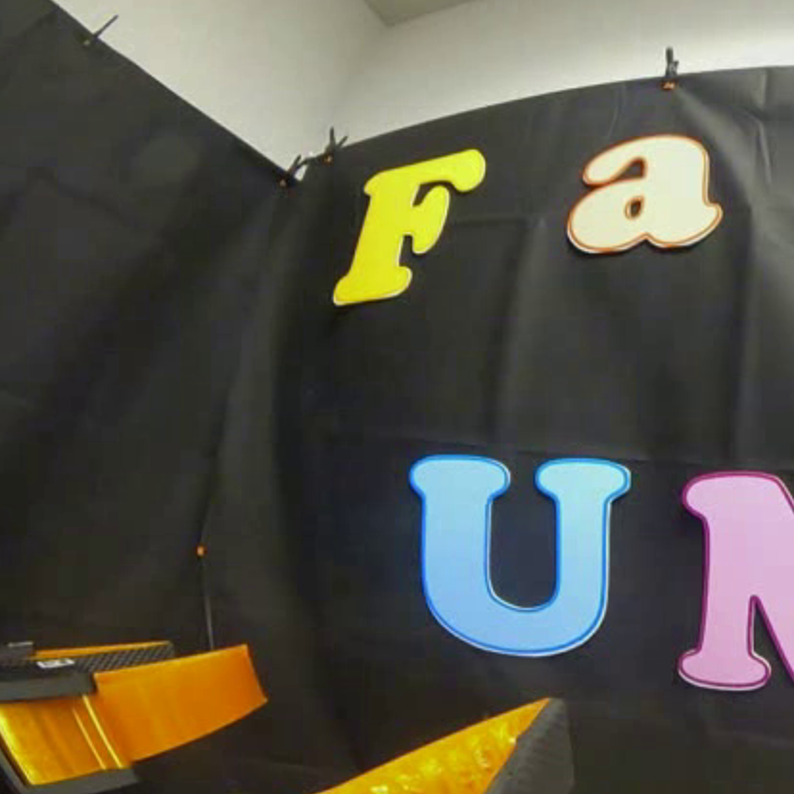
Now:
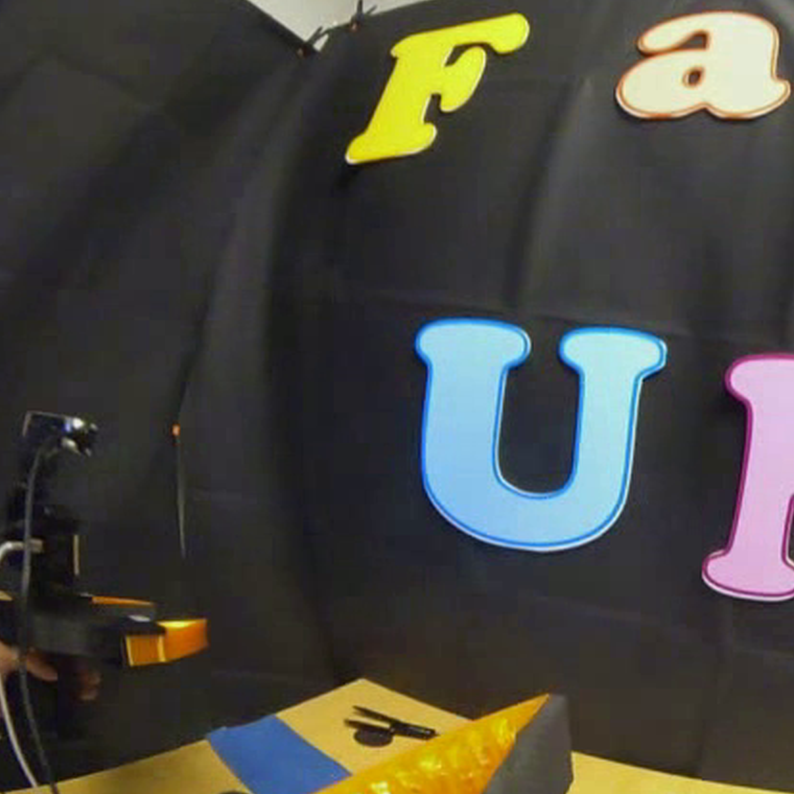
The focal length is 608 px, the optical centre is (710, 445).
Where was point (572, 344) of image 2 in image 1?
[546, 474]
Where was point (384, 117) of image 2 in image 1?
[364, 259]
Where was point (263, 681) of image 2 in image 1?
[293, 772]
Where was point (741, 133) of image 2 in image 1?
[680, 260]
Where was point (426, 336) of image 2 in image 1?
[418, 471]
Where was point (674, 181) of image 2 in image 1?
[624, 312]
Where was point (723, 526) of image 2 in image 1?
[694, 628]
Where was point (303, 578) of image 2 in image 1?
[326, 683]
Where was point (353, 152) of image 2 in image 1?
[339, 294]
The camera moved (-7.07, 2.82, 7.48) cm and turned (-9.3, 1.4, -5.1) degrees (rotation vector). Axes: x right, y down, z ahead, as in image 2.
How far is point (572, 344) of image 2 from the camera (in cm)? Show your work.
In image 1: (546, 474)
Lens distortion: too large to triangulate
Depth by eye ≈ 70.0 cm
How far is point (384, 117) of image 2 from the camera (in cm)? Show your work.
In image 1: (364, 259)
Lens distortion: too large to triangulate
Depth by eye ≈ 74.7 cm
